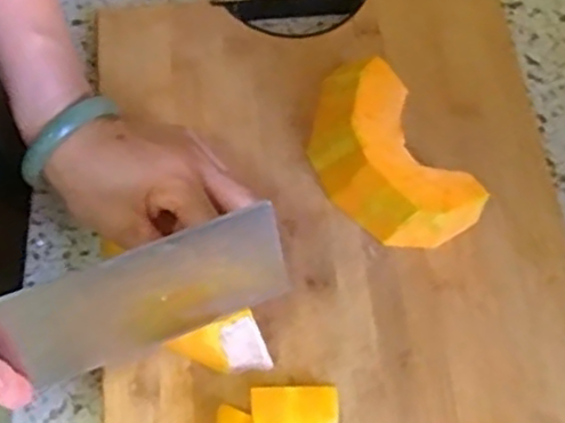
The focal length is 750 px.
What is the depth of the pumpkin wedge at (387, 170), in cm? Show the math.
Edges: (326, 77), (451, 240)
Real span ≈ 13.0 cm
Span in the image = √((451 - 326)² + (240 - 77)²) = 205 px
Depth = focal length × real span / span in the image = 750 × 13.0 / 205 = 47.6 cm
